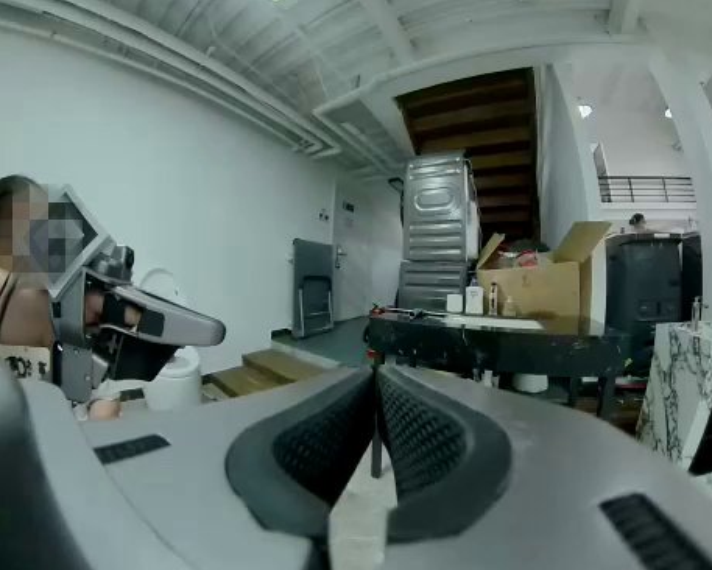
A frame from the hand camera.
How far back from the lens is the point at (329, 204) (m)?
3.25 metres
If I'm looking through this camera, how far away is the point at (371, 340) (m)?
1.10 metres
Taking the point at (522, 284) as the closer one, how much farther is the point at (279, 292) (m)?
1.61 metres
